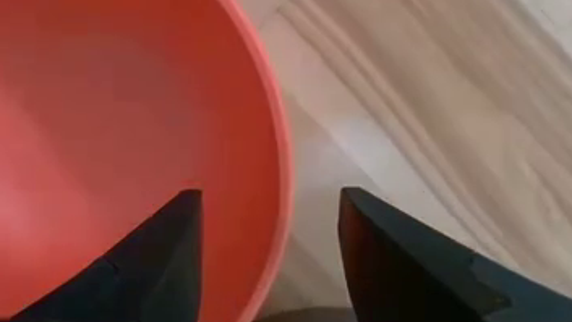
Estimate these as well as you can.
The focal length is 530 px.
1. Give me the range from the camera to point column 567, row 300.
6.7 centimeters
2. Give me the range from the camera to point column 360, row 83.
18.6 centimeters
3. Give me the range from the camera to point column 448, row 272.
7.2 centimeters
